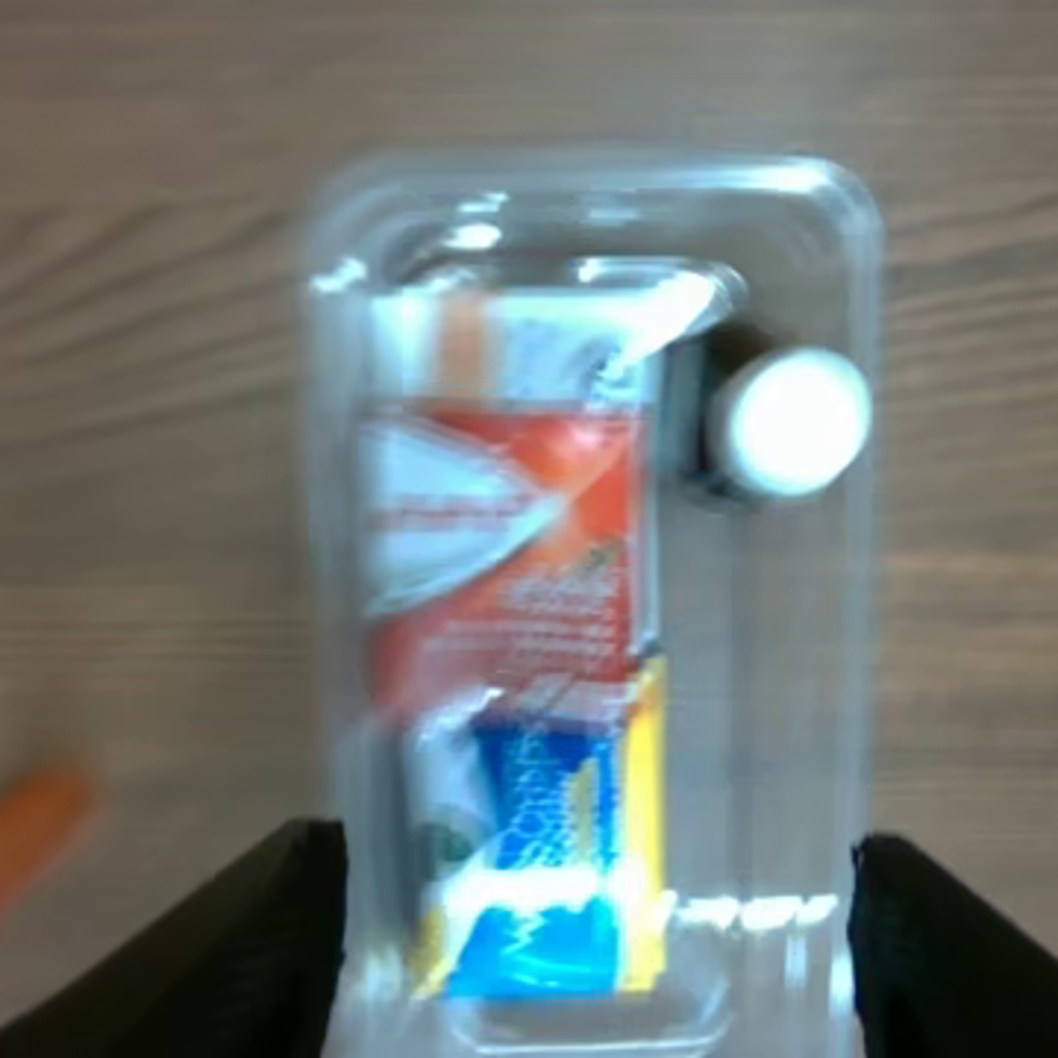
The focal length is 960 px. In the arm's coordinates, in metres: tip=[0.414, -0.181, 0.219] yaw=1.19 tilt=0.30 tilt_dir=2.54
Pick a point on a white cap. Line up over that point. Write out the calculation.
White cap: at (789, 412)
Where the gripper would land: (551, 562)
Gap right in the picture ≈ 0.050 m
Gap up in the picture ≈ 0.042 m
Picture right, in the arm's axes = (cos(yaw), sin(yaw)) = (cos(1.19), sin(1.19)) = (0.372, 0.928)
Picture up, in the arm's axes = (-sin(yaw), cos(yaw)) = (-0.928, 0.372)
Move = gap right × picture right + gap up × picture up = 0.050 × (0.372, 0.928) + 0.042 × (-0.928, 0.372) = (-0.020, 0.062) m
New position = tip + move = (0.414, -0.181) + (-0.020, 0.062) = (0.394, -0.119) m
Length of the move = √((-0.020)² + 0.062²) = 0.065 m
Lined up before the move (within 0.02 m)? 0.065 ≥ 0.02, so no
